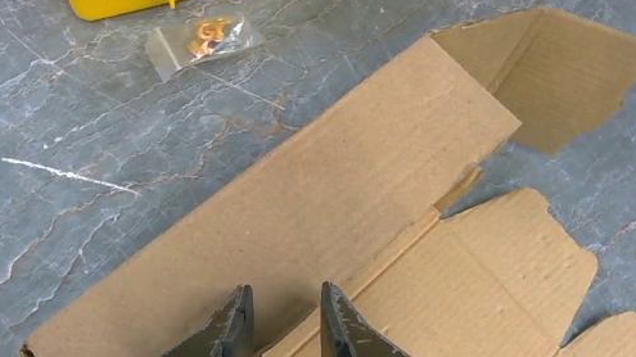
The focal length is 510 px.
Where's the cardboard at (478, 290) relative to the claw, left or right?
Right for the cardboard at (478, 290).

